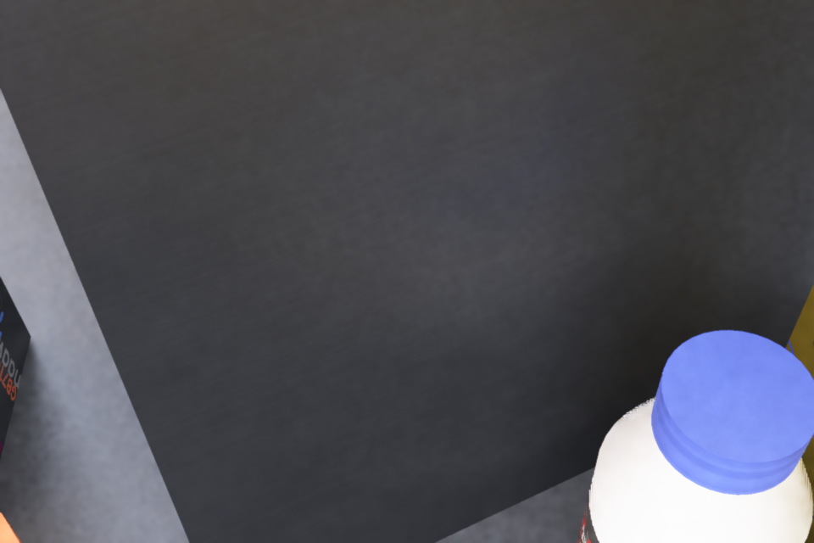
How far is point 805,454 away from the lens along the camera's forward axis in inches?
9.78

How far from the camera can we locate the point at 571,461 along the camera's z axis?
320mm

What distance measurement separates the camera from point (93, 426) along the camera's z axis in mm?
345

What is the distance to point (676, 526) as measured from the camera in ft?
0.709

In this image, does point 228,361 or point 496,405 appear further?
point 496,405

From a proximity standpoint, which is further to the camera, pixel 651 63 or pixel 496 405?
pixel 496 405

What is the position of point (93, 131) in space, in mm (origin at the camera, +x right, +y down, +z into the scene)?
(-45, -20, 154)

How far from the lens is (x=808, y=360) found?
243 mm

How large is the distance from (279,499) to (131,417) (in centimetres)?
10.8

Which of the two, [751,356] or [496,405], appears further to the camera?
[496,405]

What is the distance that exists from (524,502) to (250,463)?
0.115 metres

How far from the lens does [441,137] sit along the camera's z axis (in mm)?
189

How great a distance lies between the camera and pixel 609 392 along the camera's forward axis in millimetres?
297

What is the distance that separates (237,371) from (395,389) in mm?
45

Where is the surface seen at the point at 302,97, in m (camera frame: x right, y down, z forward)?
(-0.017, -0.027, 0.168)

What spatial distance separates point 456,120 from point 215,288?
5.2 cm

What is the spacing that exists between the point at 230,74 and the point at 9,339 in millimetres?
222

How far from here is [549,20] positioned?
18.1cm

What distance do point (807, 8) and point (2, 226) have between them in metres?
0.301

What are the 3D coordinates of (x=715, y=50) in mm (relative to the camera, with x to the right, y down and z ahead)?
(60, -43, 208)

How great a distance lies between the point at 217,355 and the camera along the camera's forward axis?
0.672ft
